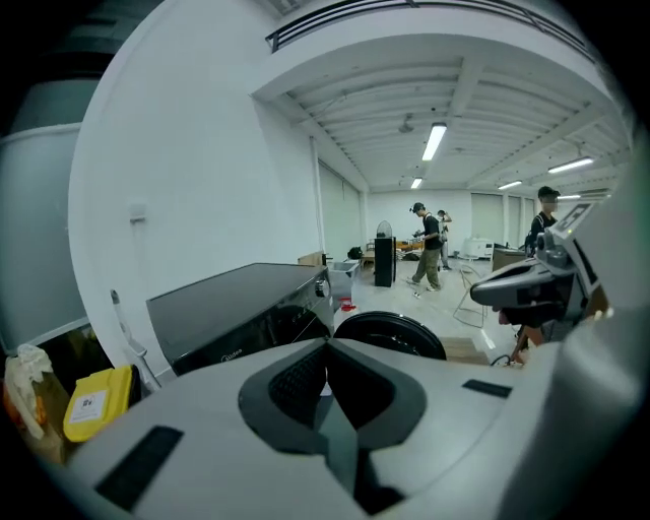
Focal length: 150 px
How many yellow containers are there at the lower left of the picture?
There is one yellow container.
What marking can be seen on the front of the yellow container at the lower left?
It has a white rectangular label with dark print on it.
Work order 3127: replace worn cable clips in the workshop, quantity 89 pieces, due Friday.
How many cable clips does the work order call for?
89 pieces
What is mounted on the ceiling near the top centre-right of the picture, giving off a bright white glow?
It is a long, narrow ceiling light.
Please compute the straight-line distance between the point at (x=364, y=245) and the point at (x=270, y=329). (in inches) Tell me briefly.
Close to 233.5 inches.
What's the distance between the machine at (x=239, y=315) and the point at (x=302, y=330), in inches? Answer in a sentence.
The distance is about 8.2 inches.
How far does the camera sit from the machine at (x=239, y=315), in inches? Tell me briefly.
11.6 inches.
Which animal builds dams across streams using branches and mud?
The beaver
